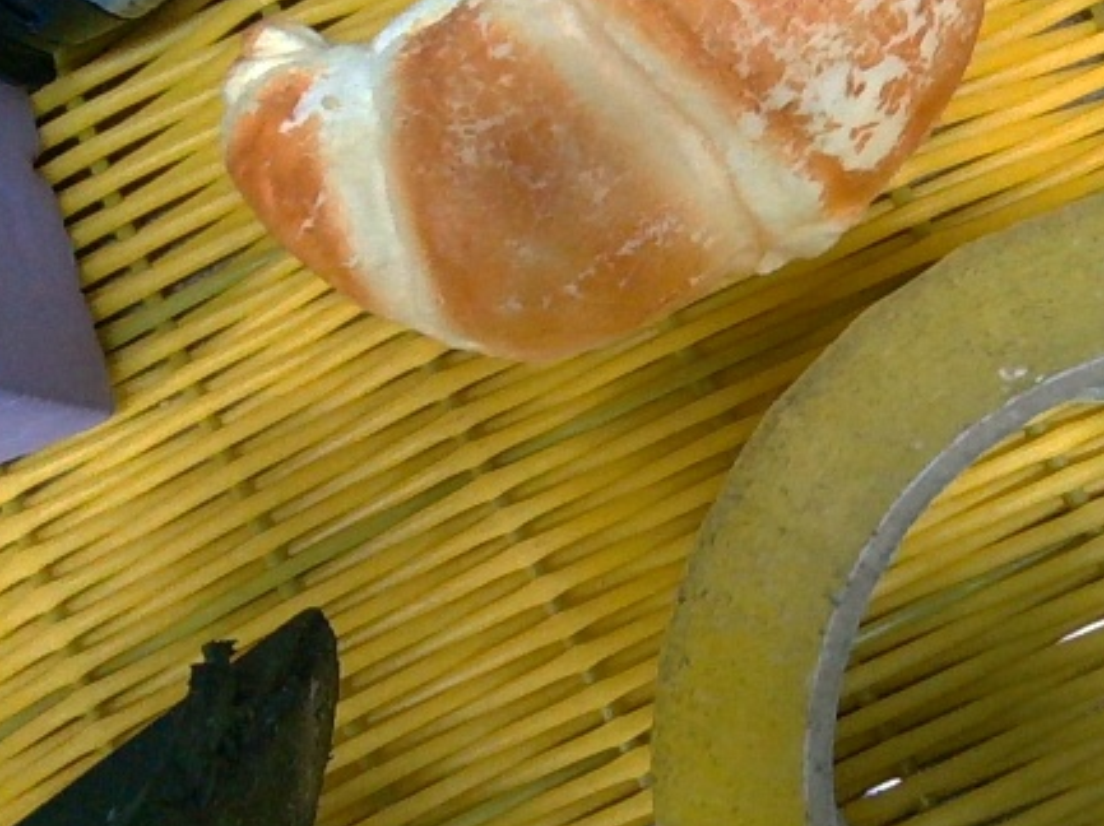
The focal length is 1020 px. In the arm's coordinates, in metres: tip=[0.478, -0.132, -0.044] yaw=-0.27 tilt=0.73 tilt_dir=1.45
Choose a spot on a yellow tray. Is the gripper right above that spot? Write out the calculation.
Yellow tray: at (488, 521)
Going straight down, the gripper lands at: (756, 650)
Offset right in the image ≈ -0.039 m
Offset up in the image ≈ 0.019 m
Image right, in the arm's axes = (cos(yaw), sin(yaw)) = (cos(-0.27), sin(-0.27)) = (0.964, -0.267)
Image up, in the arm's axes = (-sin(yaw), cos(yaw)) = (0.267, 0.964)
Move = offset right * image right + offset up * image up = -0.039 * (0.964, -0.267) + 0.019 * (0.267, 0.964) = (-0.033, 0.029) m
Goal = tip + move = (0.478, -0.132) + (-0.033, 0.029) = (0.445, -0.103) m
Length of the move = sqrt((-0.033)^2 + 0.029^2) = 0.044 m
Lined up (within 0.02 m)? 0.044 >= 0.02, so no
